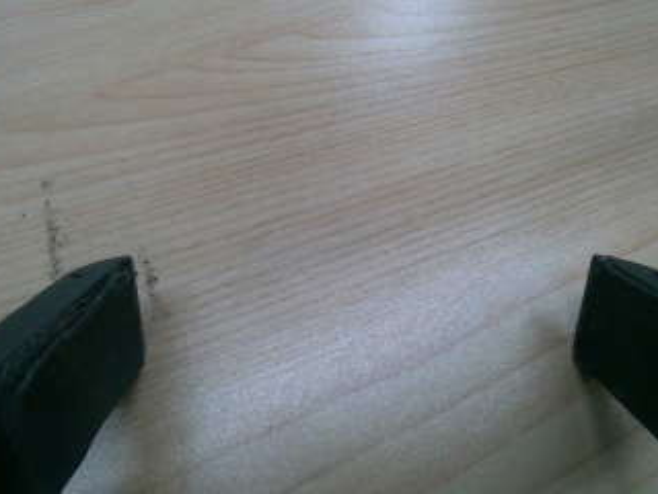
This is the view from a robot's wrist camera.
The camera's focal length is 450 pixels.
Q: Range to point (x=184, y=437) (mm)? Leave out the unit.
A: 92
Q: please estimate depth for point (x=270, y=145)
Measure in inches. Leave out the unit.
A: 4.9
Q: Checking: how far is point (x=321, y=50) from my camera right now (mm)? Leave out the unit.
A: 140
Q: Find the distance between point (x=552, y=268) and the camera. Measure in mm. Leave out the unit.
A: 113
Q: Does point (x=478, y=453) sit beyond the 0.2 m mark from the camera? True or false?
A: False
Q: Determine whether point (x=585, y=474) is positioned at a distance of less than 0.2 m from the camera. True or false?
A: True
